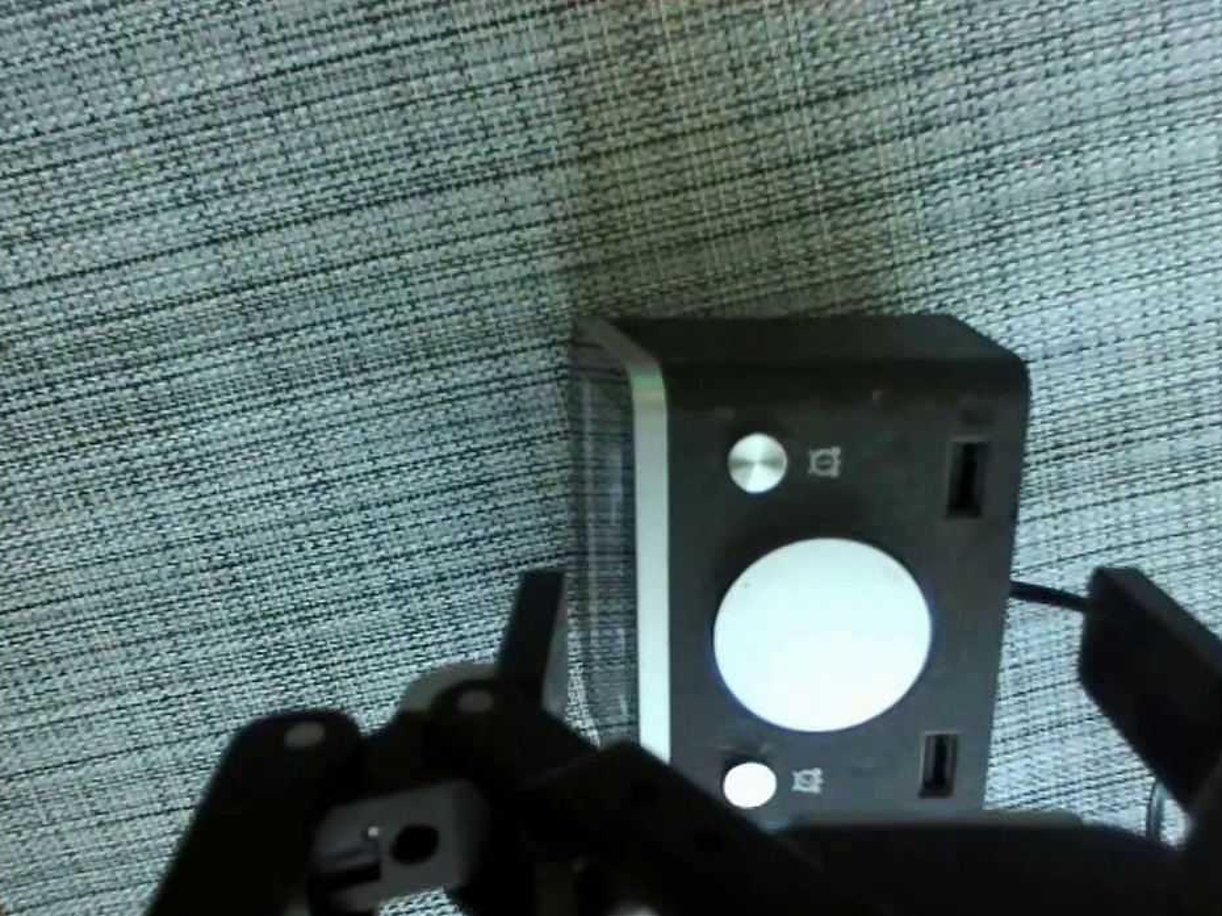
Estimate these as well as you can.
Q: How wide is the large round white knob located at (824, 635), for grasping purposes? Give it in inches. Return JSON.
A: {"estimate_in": 1.6}
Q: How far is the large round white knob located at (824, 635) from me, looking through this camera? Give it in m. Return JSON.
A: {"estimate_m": 0.177}
